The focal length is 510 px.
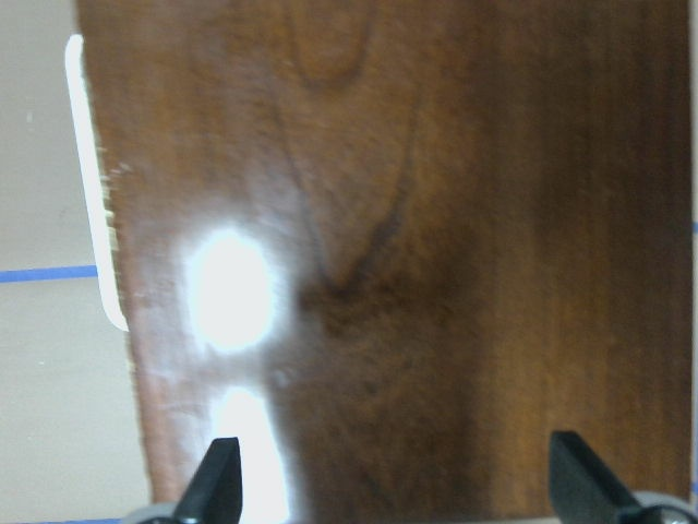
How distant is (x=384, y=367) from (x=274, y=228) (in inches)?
3.14

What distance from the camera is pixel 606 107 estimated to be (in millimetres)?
213

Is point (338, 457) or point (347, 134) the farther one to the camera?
point (338, 457)

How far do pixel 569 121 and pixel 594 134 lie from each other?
0.012 meters

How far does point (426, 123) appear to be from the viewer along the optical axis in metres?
0.215

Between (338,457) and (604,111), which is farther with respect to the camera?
(338,457)

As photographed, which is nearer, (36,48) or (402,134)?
(402,134)

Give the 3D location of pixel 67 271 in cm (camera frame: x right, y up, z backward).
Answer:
(-24.9, -0.6, -44.2)

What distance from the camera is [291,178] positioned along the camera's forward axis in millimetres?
219

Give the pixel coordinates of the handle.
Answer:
[93,186]

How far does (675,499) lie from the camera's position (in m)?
0.230

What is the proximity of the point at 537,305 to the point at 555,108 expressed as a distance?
85 mm

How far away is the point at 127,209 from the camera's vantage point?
0.221 m

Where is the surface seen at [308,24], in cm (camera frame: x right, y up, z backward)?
(-1.8, 9.9, -20.9)

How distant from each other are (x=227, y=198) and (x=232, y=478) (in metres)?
0.122

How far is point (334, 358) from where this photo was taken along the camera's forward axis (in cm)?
23.0

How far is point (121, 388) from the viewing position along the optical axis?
0.455m

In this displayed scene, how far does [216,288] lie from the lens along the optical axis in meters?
0.226
